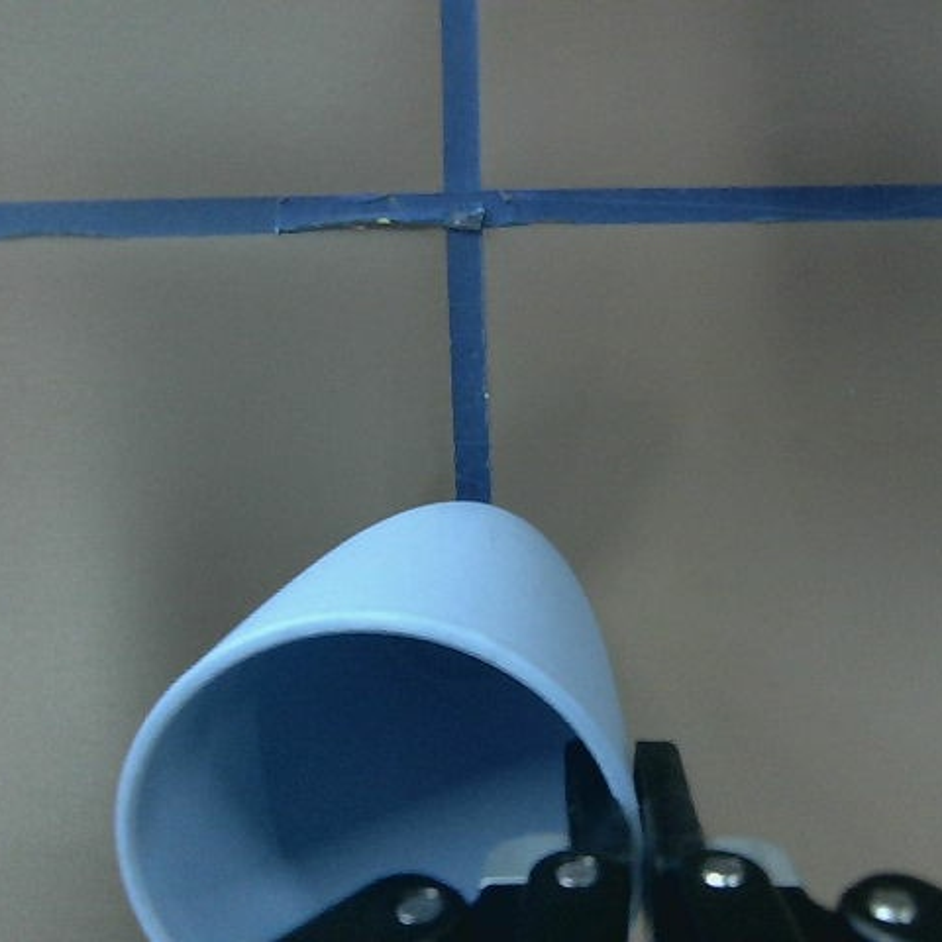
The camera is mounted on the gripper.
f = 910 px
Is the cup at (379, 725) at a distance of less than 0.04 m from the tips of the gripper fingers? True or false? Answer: False.
